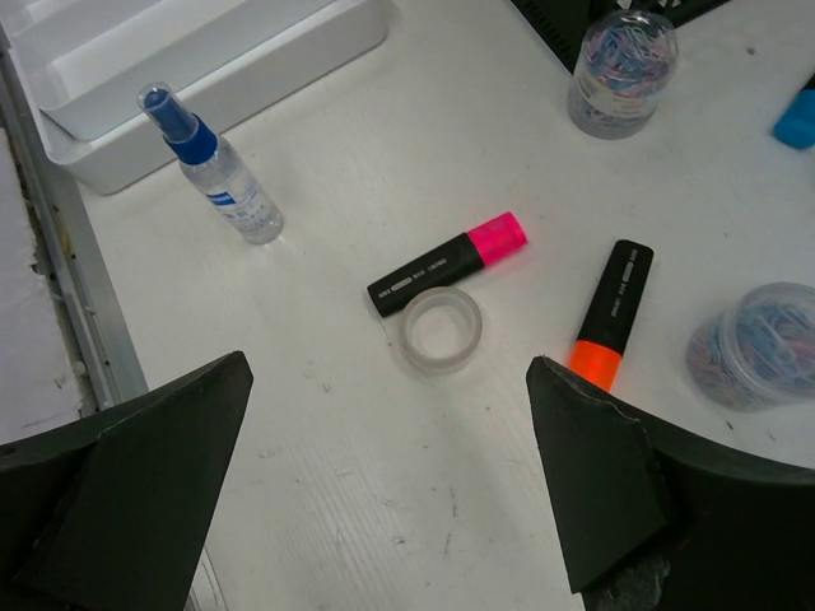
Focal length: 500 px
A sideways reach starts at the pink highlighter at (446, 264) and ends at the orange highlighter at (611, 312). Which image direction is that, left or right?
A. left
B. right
B. right
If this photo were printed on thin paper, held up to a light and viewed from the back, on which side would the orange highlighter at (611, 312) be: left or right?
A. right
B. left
B. left
